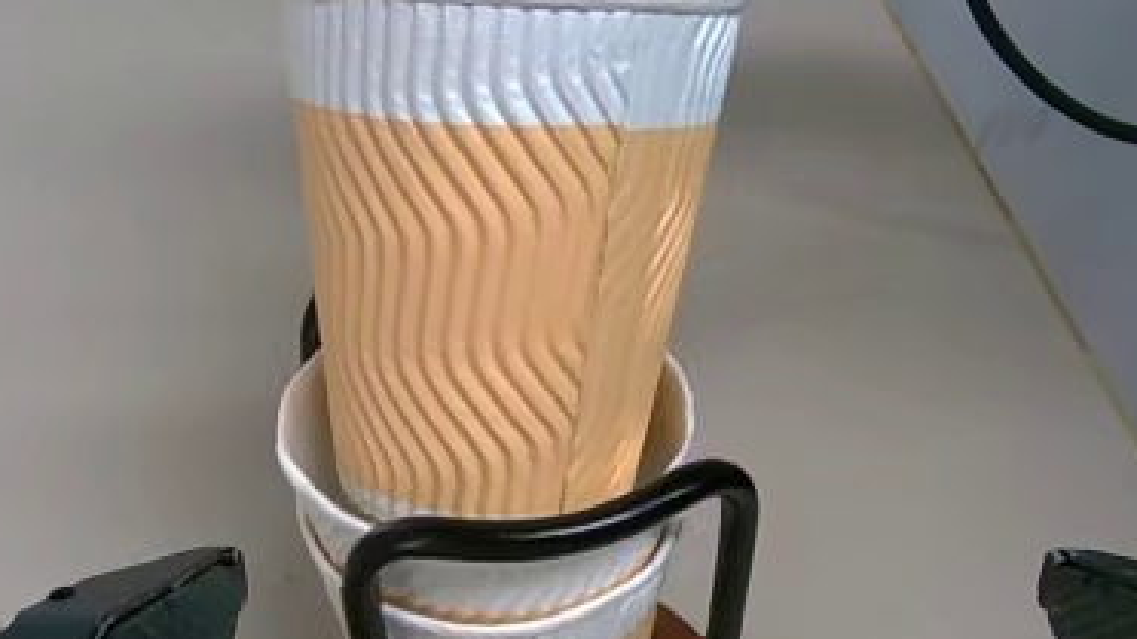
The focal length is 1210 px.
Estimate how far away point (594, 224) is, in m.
0.172
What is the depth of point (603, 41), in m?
0.156
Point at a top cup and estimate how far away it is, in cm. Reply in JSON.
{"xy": [505, 123], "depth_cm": 16.0}
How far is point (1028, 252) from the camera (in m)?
0.436
